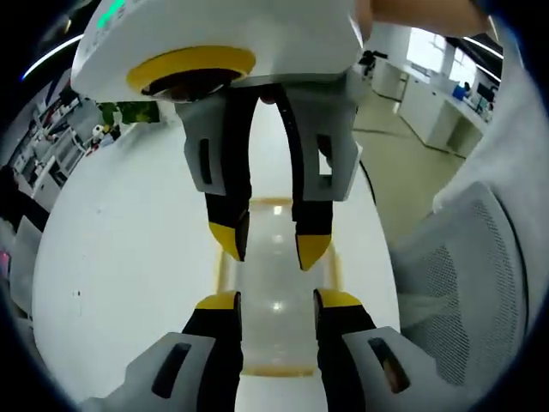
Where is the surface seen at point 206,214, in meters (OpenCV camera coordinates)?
(-0.118, 0.011, 0.280)

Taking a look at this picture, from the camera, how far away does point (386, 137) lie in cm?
173.1

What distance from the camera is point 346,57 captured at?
38 mm

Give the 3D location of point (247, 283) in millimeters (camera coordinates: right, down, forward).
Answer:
(-41, 99, 219)

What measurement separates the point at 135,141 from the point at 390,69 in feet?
11.831

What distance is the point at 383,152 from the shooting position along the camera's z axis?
5.174ft

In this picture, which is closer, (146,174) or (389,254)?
(389,254)

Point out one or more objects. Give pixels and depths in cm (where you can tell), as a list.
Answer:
- grey mesh office chair (454, 300)
- white table (129, 240): 24.9 cm
- potted plant (129, 112)
- clear plastic container (276, 283)

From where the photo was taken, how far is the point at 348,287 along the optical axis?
212mm

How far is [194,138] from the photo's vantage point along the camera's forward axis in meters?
0.086

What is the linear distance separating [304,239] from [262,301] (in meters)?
0.143

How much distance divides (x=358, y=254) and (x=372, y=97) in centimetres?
336.4

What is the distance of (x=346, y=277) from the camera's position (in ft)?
0.719

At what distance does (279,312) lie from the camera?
197 millimetres

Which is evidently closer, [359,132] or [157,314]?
[157,314]

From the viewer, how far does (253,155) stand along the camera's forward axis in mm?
357

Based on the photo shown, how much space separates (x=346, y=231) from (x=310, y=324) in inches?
5.59

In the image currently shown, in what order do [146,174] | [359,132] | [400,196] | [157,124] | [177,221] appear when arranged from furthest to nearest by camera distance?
1. [359,132]
2. [400,196]
3. [157,124]
4. [146,174]
5. [177,221]
